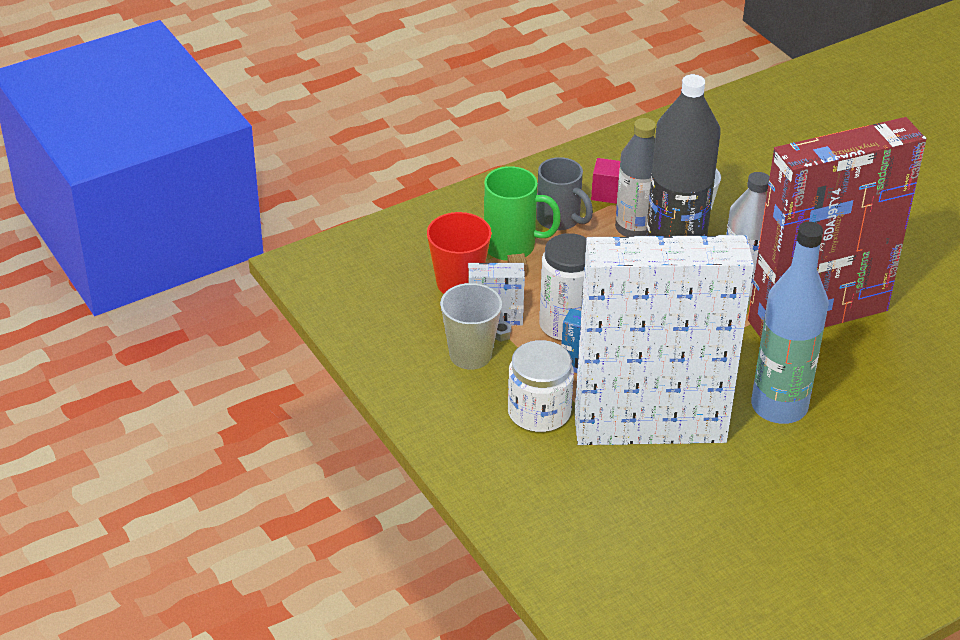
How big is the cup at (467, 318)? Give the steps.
Physical size ~ 11.4 cm
Edges: (458, 366), (475, 284)
Size in the image = sqrt((475 - 458)**2 + (366 - 284)**2) = 84 px
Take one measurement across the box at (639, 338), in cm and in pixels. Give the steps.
Physical size ~ 20.1 cm
Edges: (580, 334), (740, 345)
Size in the image = sqrt((740 - 580)**2 + (345 - 334)**2) = 160 px
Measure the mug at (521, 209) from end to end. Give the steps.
Physical size ~ 12.9 cm
Edges: (517, 167), (526, 256)
Size in the image = sqrt((526 - 517)**2 + (256 - 167)**2) = 89 px
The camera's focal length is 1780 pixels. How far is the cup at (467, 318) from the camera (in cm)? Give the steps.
Distance = focal length * physical size / size in the image = 1780 * 11.4 / 84 = 241.6 cm
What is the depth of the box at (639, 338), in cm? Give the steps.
Distance = focal length * physical size / size in the image = 1780 * 20.1 / 160 = 223.6 cm
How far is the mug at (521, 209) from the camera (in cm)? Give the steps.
Distance = focal length * physical size / size in the image = 1780 * 12.9 / 89 = 258.0 cm
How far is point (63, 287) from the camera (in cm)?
364.7
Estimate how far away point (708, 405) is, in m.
2.28
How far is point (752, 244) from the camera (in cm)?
245.3
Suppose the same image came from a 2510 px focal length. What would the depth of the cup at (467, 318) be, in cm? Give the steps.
Distance = focal length * physical size / size in the image = 2510 * 11.4 / 84 = 340.6 cm
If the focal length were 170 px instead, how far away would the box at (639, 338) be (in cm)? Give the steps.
Distance = focal length * physical size / size in the image = 170 * 20.1 / 160 = 21.4 cm
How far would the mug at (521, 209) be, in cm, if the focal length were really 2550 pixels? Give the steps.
Distance = focal length * physical size / size in the image = 2550 * 12.9 / 89 = 369.6 cm
